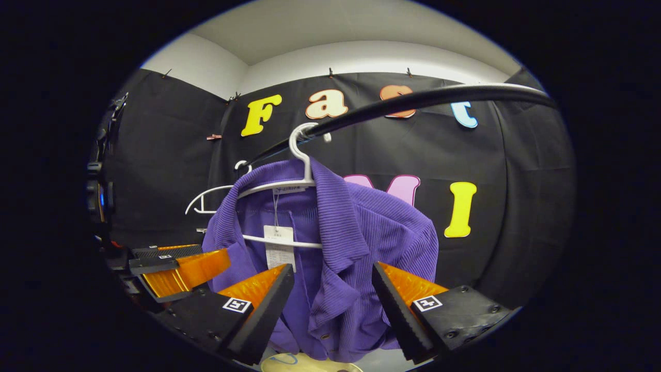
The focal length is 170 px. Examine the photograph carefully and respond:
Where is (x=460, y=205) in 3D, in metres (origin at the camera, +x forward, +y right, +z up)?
(0.538, 0.545, -0.077)

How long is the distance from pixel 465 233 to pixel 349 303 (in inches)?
26.49

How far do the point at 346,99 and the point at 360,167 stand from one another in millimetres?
425

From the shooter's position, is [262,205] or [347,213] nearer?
[347,213]

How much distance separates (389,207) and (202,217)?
1.03 m

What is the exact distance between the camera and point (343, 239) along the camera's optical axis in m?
0.17

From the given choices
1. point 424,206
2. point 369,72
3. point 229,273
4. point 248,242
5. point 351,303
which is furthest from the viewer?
point 369,72

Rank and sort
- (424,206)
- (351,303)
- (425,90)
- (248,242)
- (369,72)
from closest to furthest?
(425,90)
(351,303)
(248,242)
(424,206)
(369,72)

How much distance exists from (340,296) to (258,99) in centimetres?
120.3

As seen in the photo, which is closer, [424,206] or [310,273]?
[310,273]

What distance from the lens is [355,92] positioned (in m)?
0.73

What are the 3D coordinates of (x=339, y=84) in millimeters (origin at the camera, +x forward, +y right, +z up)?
(758, 43, 679)

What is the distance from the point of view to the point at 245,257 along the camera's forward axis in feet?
0.68

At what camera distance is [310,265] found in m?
0.21

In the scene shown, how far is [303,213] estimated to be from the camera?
0.722 ft

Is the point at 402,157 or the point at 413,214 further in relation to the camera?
the point at 402,157

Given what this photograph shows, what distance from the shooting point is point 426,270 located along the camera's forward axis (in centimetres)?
17.3

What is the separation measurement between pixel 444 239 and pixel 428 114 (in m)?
0.66

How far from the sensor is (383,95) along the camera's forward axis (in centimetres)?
68.4

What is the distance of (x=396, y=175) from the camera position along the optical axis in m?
0.62

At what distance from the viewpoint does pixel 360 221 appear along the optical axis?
199mm

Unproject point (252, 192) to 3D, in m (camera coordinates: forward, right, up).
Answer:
(0.221, -0.116, -0.005)

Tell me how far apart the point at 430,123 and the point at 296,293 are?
85.1 cm
